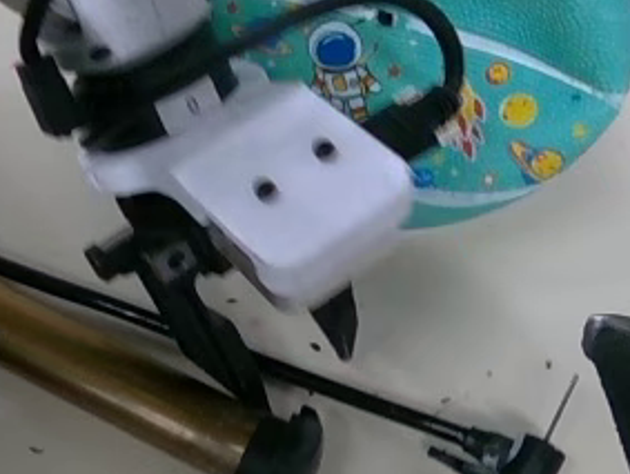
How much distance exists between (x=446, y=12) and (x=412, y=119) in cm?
5.3

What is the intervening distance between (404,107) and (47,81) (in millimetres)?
111

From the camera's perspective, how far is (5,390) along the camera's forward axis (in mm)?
310

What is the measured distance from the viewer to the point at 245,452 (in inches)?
10.91

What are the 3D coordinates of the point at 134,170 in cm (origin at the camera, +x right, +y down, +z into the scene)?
(-5.2, -1.9, 24.6)

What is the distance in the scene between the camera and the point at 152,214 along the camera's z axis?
0.848 ft

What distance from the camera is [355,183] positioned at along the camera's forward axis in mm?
217

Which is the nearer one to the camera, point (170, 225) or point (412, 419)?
point (170, 225)

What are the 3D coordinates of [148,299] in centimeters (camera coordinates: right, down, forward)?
(-6.7, 2.5, 34.0)

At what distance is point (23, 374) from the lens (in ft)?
0.999

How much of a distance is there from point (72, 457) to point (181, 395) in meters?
0.050

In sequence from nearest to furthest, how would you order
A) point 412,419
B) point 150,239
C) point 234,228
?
point 234,228 → point 150,239 → point 412,419

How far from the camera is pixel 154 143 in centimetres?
24.3

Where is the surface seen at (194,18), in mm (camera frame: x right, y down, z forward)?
(-34, -60, 240)

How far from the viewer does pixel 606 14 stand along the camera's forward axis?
0.304 m

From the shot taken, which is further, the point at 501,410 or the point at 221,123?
the point at 501,410

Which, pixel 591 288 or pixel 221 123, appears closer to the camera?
pixel 221 123

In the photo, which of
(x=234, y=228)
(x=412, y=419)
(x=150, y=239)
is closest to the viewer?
(x=234, y=228)

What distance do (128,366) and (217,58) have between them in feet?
0.375

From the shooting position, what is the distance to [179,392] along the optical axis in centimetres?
29.1

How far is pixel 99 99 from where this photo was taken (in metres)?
0.243

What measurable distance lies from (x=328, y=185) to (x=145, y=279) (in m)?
0.081

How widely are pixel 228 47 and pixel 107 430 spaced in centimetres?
14.7
